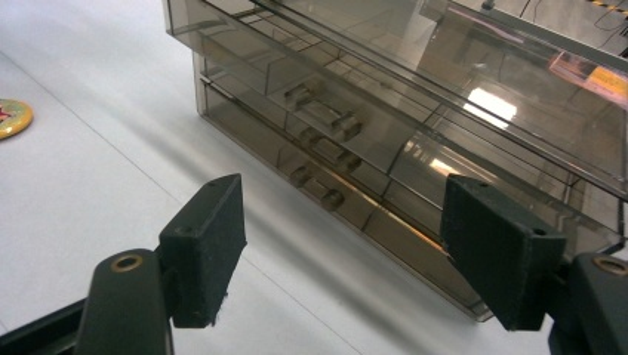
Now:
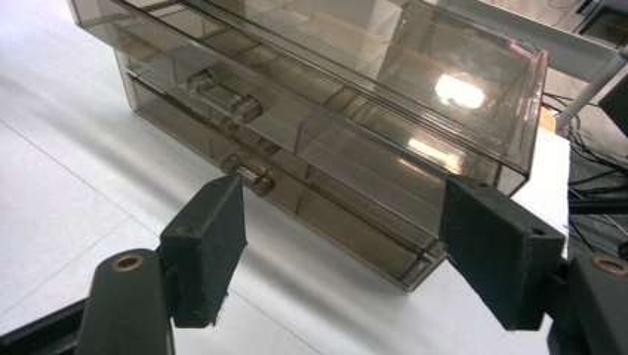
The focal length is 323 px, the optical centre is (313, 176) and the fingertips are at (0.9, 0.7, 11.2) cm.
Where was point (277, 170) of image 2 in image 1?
[348, 186]
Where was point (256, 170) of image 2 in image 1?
[327, 184]
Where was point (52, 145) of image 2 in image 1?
[126, 145]
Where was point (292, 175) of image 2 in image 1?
[364, 191]
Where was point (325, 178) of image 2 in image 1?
[402, 198]
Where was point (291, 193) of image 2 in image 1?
[360, 210]
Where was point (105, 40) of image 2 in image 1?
[193, 47]
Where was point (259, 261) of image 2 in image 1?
[326, 276]
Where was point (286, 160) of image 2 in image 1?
[364, 177]
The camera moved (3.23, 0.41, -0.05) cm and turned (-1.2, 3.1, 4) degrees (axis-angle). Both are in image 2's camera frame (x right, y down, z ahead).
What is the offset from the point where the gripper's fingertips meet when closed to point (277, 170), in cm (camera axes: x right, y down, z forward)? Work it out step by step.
Match in image 1: (348, 186)
Lens distortion: small
Corrected for the turn = (348, 186) rotated by (1.2, -3.1, -4) degrees = (331, 177)
Disparity in x = 331 - 277 = 54 px
Pixels from centre = 331 - 313 = 18 px
Depth = (focal length * move right - pixels from centre * move ahead) / disparity = (323 * 3.23 - 18 * (-0.05)) / 54 = (1043.29 - (-0.9)) / 54 = 1044.19 / 54 = 19.3 cm
Right of the camera = (x - centre x) * depth / focal length = (277 - 313) * 19.3 / 323 = -2.2 cm
Down from the camera = (y - centre y) * depth / focal length = (170 - 176) * 19.3 / 323 = -0.4 cm
Offset = (right, down, depth) - fingertips = (-2.2, -0.4, 19.3) - (0.9, 0.7, 11.2) = (-3.1, -1.1, 8.1) cm
If I closed now, would that point be between the fingertips? no
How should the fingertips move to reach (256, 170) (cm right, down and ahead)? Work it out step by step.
Match in image 1: (327, 184)
Lens distortion: small
Corrected for the turn = (327, 184) rotated by (1.2, -3.1, -4) degrees = (310, 177)
Disparity in x = 310 - 256 = 54 px
Pixels from centre = 310 - 313 = -3 px
Depth = (focal length * move right - pixels from centre * move ahead) / disparity = (323 * 3.23 - (-3) * (-0.05)) / 54 = (1043.29 - 0.15) / 54 = 1043.14 / 54 = 19.3 cm
Right of the camera = (x - centre x) * depth / focal length = (256 - 313) * 19.3 / 323 = -3.4 cm
Down from the camera = (y - centre y) * depth / focal length = (170 - 176) * 19.3 / 323 = -0.4 cm
Offset = (right, down, depth) - fingertips = (-3.4, -0.4, 19.3) - (0.9, 0.7, 11.2) = (-4.3, -1.1, 8.1) cm
If I closed now, would that point be between the fingertips? no
